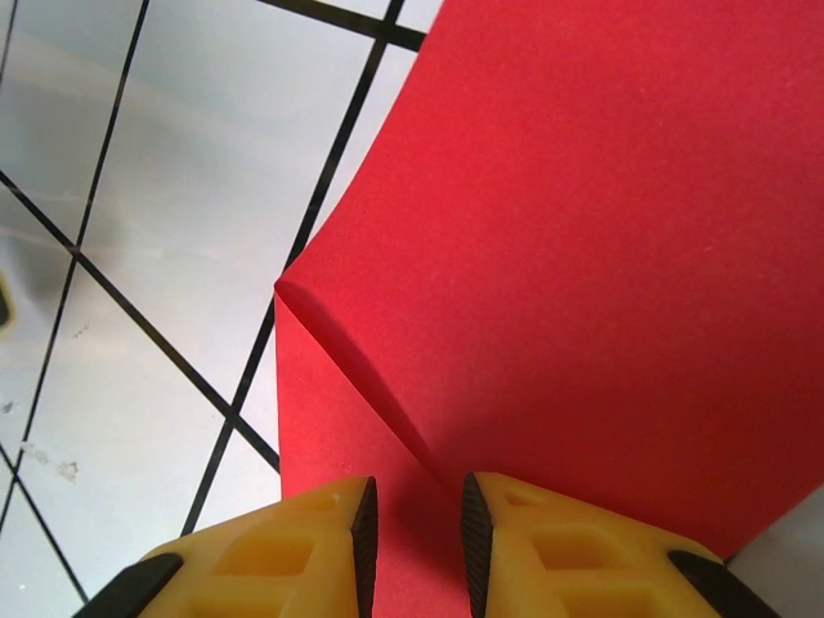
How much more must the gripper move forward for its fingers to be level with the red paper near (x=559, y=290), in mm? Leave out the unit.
8
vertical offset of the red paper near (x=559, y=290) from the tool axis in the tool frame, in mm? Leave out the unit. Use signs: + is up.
39
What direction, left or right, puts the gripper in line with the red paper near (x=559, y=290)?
right
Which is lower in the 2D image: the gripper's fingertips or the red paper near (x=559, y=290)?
the gripper's fingertips
